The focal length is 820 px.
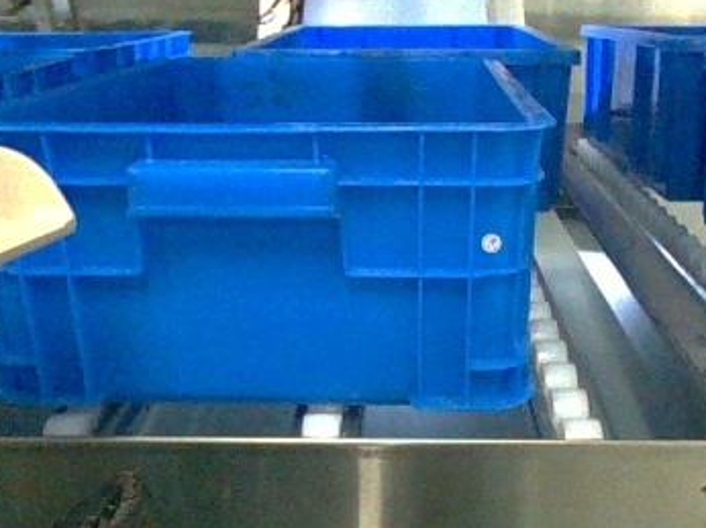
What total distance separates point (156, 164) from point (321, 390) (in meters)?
0.155

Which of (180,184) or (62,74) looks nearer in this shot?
(180,184)

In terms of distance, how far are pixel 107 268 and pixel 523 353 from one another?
0.770 ft

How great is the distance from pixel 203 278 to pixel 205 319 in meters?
0.025

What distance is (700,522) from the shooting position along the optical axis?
418 millimetres

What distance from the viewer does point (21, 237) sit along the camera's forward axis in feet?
1.008

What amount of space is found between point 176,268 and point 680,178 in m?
0.620

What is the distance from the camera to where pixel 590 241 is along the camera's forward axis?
812 millimetres

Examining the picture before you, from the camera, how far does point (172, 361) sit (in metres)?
0.473

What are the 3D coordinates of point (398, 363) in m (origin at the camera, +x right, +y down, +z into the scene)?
(0.026, 0.057, 0.462)

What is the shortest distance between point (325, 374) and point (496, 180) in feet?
0.483

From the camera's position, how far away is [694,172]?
84.7 centimetres

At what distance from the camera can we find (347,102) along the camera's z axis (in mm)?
839

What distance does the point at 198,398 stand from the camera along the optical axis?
0.481 meters

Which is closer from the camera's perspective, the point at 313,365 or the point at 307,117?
the point at 313,365

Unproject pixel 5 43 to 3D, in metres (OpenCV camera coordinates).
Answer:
(-0.505, -0.319, 1.250)

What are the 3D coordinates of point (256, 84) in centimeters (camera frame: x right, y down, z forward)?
(-9.6, -17.8, 83.9)

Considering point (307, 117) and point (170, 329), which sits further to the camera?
point (307, 117)

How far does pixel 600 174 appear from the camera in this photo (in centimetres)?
110.7

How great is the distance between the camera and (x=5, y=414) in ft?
1.664

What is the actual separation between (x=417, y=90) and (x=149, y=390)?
465 mm
